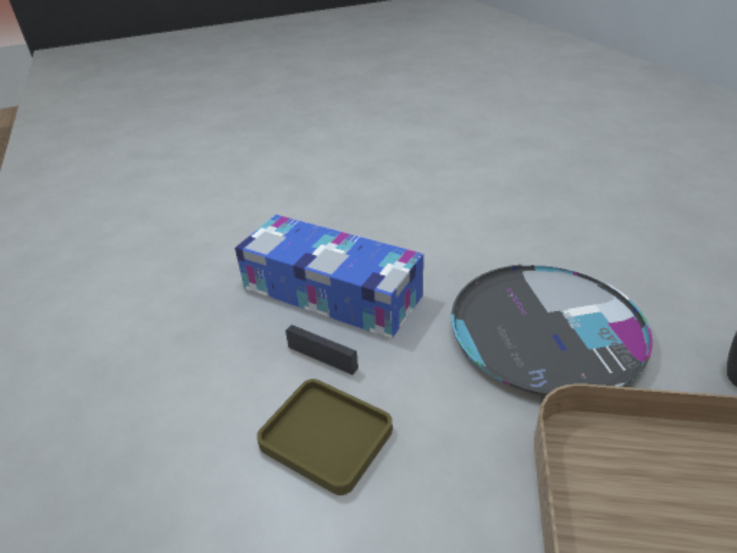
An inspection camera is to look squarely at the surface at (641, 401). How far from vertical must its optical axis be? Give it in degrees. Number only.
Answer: 90
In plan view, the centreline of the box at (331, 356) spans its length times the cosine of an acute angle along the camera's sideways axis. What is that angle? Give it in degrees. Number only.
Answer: 31
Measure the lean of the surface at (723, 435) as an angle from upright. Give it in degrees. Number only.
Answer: 90
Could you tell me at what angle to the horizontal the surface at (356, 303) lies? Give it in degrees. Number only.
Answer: 90
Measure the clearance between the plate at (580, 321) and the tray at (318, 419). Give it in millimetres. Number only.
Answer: 89
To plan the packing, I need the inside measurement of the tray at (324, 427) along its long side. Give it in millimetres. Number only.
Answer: 78
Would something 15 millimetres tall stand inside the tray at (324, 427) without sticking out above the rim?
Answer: No
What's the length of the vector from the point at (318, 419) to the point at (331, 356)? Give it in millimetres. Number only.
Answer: 60
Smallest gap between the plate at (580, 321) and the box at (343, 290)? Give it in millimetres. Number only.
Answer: 35
